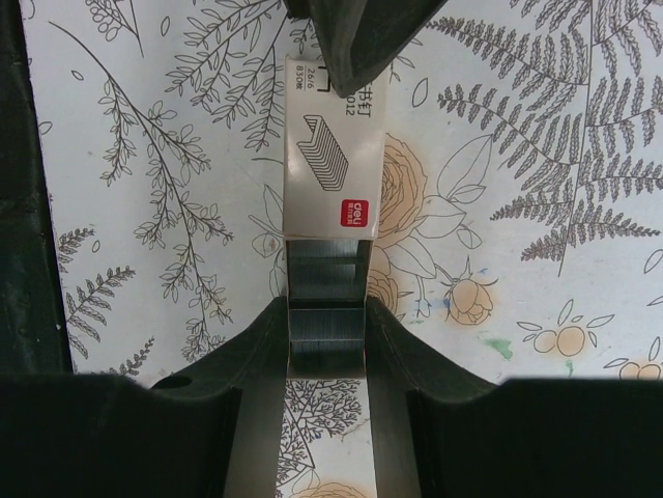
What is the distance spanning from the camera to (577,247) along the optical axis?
0.146m

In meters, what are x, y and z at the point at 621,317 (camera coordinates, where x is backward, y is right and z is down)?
(-0.154, 0.111, 0.025)

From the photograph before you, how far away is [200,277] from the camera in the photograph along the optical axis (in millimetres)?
151

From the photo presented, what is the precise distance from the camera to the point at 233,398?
61 millimetres

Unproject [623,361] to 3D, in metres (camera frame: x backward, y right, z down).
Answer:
(-0.159, 0.115, 0.043)

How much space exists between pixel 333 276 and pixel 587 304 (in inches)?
3.88

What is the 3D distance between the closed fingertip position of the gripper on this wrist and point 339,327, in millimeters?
12

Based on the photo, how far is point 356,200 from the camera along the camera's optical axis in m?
0.126

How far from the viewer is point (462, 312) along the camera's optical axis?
154 millimetres

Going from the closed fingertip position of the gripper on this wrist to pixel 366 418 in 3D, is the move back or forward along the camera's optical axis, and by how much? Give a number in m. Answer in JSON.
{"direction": "forward", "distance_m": 0.018}

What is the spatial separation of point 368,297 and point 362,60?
0.250ft

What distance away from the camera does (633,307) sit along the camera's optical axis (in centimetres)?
15.3

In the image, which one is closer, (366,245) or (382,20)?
(382,20)

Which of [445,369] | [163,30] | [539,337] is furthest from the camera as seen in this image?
[539,337]

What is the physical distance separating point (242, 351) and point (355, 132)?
0.070 meters

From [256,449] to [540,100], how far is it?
13.3 centimetres

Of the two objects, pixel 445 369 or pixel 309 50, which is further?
pixel 309 50

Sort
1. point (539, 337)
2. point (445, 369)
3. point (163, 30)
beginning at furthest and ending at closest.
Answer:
point (539, 337) → point (163, 30) → point (445, 369)

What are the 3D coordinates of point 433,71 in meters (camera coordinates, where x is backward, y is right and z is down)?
(-0.131, 0.033, -0.059)

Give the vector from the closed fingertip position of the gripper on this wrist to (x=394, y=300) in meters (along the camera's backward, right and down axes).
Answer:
(-0.004, 0.025, -0.002)

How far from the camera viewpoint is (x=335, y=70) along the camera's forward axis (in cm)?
10.0

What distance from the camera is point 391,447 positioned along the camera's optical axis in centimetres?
7.5

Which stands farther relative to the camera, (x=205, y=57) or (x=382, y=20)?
(x=205, y=57)

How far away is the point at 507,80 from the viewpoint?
13.1cm

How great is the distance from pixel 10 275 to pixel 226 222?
0.088 metres

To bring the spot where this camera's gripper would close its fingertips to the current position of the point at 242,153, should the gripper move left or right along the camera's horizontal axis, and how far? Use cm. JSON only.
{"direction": "left", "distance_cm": 2.9}

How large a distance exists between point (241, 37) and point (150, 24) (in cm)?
2.9
